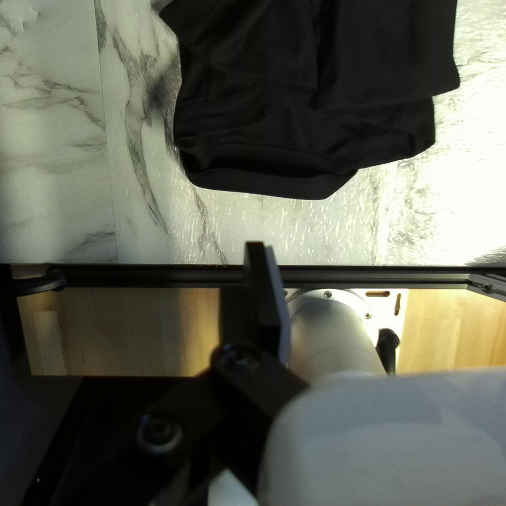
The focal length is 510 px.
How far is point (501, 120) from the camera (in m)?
0.510
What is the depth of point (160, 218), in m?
0.575
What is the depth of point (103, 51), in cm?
50.8
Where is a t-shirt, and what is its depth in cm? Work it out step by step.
Location: (312, 104)
Endpoints: (177, 100), (431, 100)
Span in the image = 431 - 177 = 254 px
Physical span ≈ 24.8 cm
Depth = focal length × physical span / span in the image = 510 × 24.8 / 254 = 49.8 cm
